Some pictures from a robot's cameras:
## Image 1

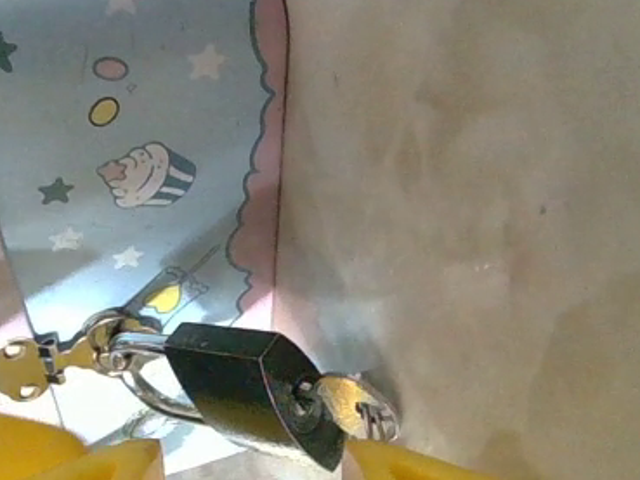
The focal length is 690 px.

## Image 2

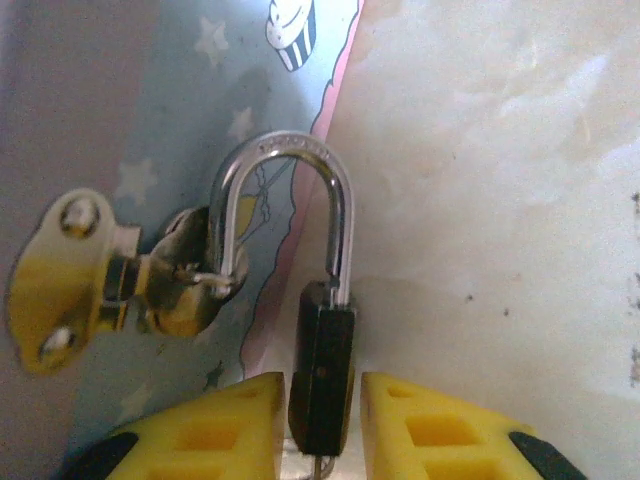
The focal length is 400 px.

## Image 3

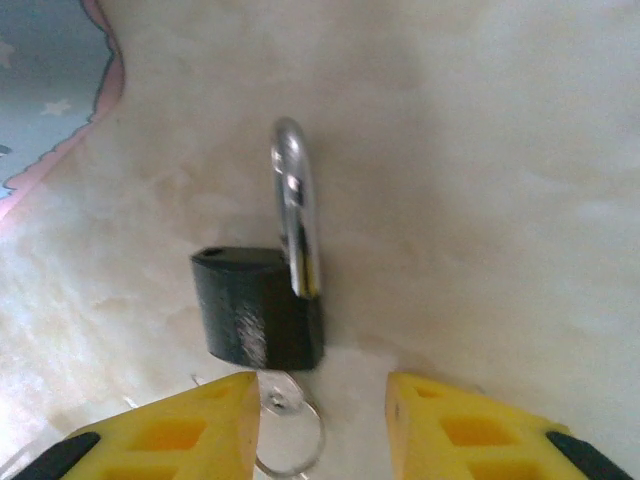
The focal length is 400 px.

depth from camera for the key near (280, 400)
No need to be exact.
118mm.

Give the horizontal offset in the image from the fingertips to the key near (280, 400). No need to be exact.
12mm left.

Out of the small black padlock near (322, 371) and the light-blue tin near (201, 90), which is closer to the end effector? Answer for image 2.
The small black padlock.

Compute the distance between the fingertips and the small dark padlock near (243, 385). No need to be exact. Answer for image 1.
35mm.

